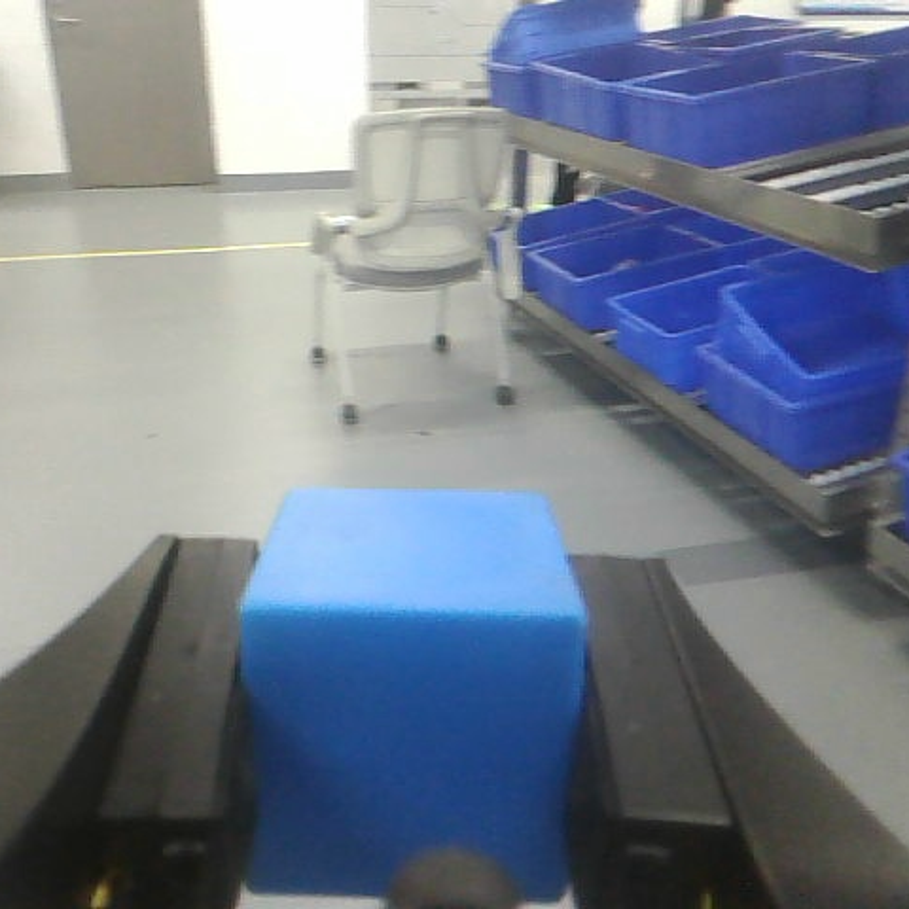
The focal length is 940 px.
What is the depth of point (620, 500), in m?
2.17
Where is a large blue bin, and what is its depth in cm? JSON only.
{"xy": [576, 84], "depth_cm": 241.1}
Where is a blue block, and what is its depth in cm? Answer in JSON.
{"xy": [415, 616], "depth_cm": 9.0}
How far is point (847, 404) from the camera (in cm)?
180.3
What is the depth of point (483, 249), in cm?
254.0
